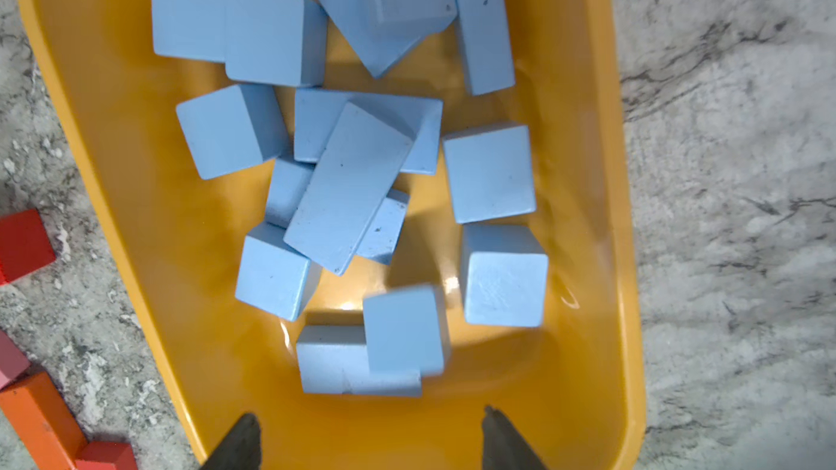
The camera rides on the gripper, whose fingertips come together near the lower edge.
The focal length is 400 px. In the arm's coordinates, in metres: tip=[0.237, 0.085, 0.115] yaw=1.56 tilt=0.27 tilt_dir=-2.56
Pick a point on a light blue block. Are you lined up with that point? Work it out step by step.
Light blue block: pixel (233, 125)
Where the gripper would land: (406, 284)
Gap right in the image: about -0.069 m
Gap up in the image: about 0.064 m
Image right, in the arm's axes = (cos(yaw), sin(yaw)) = (cos(1.56), sin(1.56)) = (0.011, 1.000)
Image up, in the arm's axes = (-sin(yaw), cos(yaw)) = (-1.000, 0.011)
Move = gap right * image right + gap up * image up = -0.069 * (0.011, 1.000) + 0.064 * (-1.000, 0.011) = (-0.065, -0.068) m
Goal = tip + move = (0.237, 0.085) + (-0.065, -0.068) = (0.172, 0.017) m
Distance to move = sqrt((-0.065)^2 + (-0.068)^2) = 0.094 m
Lined up (within 0.02 m)? 0.094 >= 0.02, so no
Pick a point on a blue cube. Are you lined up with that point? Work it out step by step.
Blue cube: pixel (277, 23)
Where the gripper would land: (406, 284)
Gap right in the image: about -0.047 m
Gap up in the image: about 0.098 m
Image right, in the arm's axes = (cos(yaw), sin(yaw)) = (cos(1.56), sin(1.56)) = (0.011, 1.000)
Image up, in the arm's axes = (-sin(yaw), cos(yaw)) = (-1.000, 0.011)
Move = gap right * image right + gap up * image up = -0.047 * (0.011, 1.000) + 0.098 * (-1.000, 0.011) = (-0.099, -0.046) m
Goal = tip + move = (0.237, 0.085) + (-0.099, -0.046) = (0.138, 0.039) m
Distance to move = sqrt((-0.099)^2 + (-0.046)^2) = 0.109 m
Lined up (within 0.02 m)? 0.109 >= 0.02, so no
